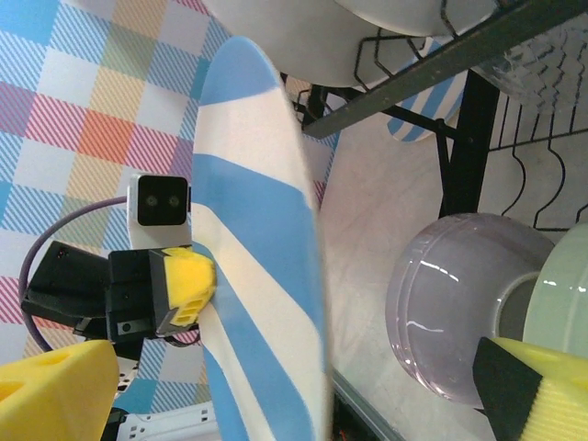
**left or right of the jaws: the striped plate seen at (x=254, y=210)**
Left

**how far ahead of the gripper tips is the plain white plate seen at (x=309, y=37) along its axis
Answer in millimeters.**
165 mm

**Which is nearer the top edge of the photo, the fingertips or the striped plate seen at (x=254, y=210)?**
The striped plate seen at (x=254, y=210)

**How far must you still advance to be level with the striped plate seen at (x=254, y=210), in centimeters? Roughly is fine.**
6 cm

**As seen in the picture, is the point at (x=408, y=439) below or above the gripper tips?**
Below

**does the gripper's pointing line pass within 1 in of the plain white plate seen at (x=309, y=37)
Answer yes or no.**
No

